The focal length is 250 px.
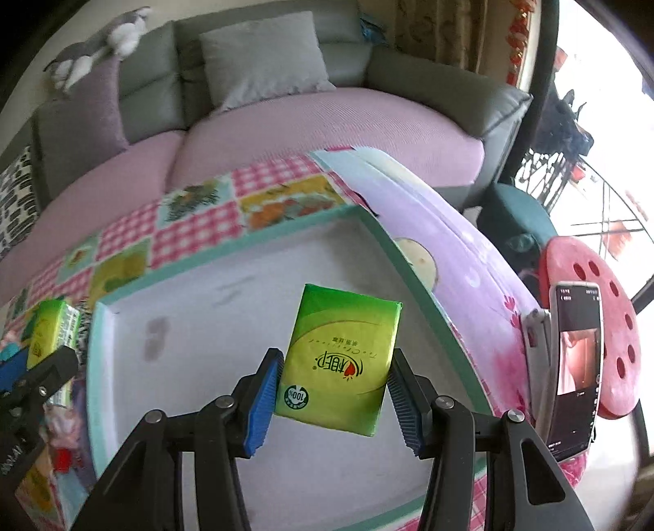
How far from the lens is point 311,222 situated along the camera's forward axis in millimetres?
217

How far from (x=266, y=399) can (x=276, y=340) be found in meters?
0.097

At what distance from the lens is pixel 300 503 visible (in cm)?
11.6

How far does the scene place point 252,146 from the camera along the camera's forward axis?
0.400 meters

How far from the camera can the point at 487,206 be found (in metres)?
0.705

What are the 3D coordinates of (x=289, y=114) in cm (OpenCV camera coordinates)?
(-9.9, -41.0, 48.3)

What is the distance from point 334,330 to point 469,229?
238 millimetres

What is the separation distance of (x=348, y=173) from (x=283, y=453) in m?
0.318

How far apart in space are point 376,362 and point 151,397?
18.4cm

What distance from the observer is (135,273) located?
0.757ft

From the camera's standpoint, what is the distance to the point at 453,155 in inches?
20.30

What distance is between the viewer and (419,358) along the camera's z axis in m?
0.165

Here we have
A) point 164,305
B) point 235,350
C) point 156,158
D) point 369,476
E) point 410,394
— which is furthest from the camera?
point 156,158

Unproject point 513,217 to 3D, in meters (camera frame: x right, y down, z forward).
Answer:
(0.549, -0.215, 0.593)

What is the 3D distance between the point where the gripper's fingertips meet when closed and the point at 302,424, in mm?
59

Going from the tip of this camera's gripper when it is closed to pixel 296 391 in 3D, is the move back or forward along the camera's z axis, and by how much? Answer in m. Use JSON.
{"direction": "back", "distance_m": 0.031}

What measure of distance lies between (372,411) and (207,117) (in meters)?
0.872

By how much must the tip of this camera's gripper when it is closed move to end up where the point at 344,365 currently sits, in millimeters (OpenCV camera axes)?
(5, -4, -27)

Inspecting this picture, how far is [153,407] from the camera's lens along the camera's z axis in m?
0.148

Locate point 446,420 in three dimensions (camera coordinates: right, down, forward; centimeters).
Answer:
(3.6, 4.1, 6.5)

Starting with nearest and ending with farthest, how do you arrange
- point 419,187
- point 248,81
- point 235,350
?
point 235,350, point 419,187, point 248,81

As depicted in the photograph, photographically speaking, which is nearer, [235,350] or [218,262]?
[235,350]

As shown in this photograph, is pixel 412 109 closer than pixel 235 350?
No

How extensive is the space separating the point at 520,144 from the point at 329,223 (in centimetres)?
101.8

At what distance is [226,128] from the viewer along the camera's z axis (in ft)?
1.536

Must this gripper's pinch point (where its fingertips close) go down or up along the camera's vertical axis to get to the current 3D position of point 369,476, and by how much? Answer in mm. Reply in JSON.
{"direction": "down", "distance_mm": 83}

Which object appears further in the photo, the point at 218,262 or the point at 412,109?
the point at 412,109
